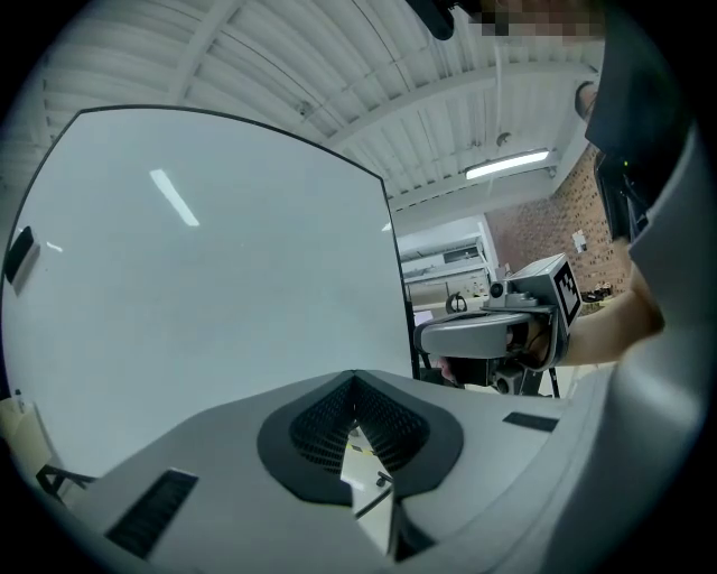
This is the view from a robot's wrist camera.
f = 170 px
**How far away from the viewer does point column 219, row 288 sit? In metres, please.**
Looks like 0.265 metres.

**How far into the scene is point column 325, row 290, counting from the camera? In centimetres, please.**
About 41.3 centimetres.

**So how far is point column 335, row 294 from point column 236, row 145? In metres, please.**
Around 0.481 metres, point to point.

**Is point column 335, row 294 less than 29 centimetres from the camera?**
no

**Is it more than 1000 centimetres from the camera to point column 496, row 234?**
no

